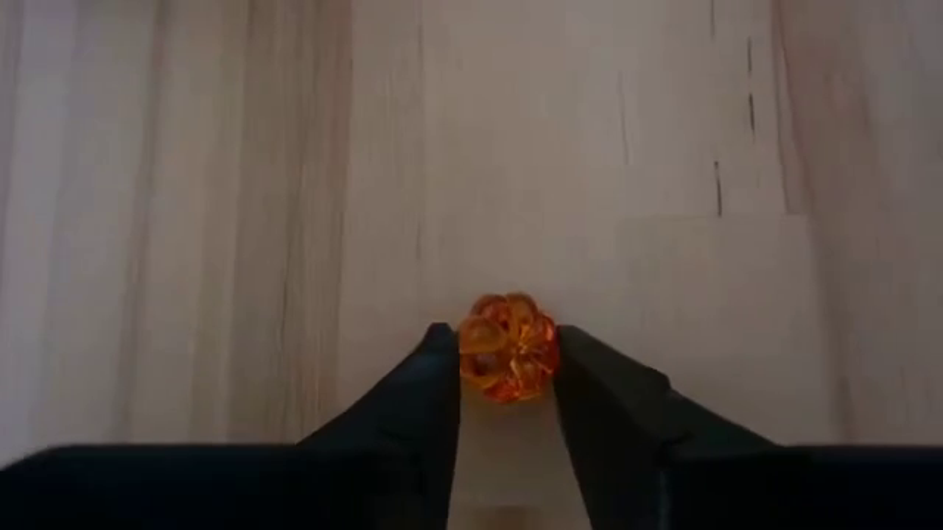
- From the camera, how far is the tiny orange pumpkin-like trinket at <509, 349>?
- 93 mm
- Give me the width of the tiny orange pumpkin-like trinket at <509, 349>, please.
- 19 mm
